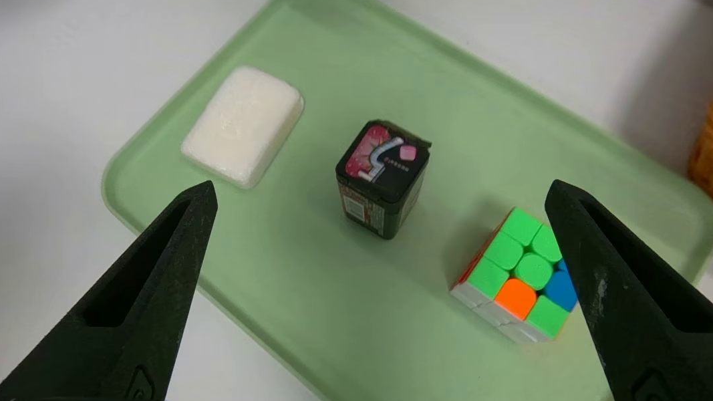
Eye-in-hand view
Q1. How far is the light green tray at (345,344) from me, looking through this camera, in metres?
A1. About 0.288 m.

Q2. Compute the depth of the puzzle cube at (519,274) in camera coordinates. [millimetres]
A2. About 243 mm.

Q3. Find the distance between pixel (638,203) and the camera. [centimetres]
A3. About 31.4 cm.

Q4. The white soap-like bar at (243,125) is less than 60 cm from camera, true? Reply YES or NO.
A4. YES.

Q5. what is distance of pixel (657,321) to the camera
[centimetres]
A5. About 7.4 cm.

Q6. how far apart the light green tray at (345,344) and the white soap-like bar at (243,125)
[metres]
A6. About 0.171 m.

